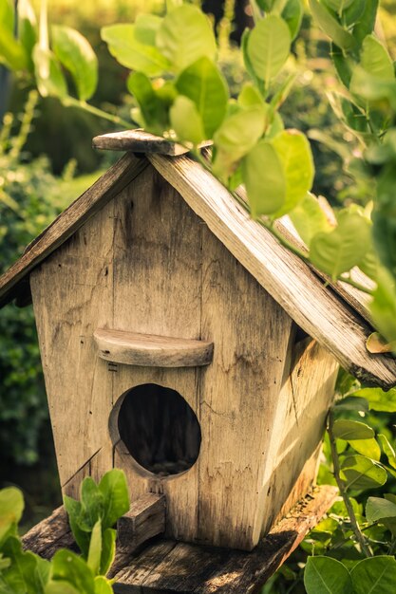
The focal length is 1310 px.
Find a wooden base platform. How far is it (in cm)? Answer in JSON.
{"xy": [194, 560], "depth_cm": 86.6}
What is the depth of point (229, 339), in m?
0.85
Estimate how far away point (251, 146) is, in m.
0.62
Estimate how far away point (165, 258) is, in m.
0.86
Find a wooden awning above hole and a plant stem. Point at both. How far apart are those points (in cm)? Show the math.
Wooden awning above hole: at (151, 349), depth ~ 84.6 cm
Plant stem: at (343, 491), depth ~ 88.4 cm
Gap across the image ~ 16.1 cm
Depth gap = 88.4 - 84.6 = 3.8 cm
Distance = sqrt(gap across the image**2 + depth gap**2) = sqrt(16.1**2 + 3.8**2) = 16.5 cm
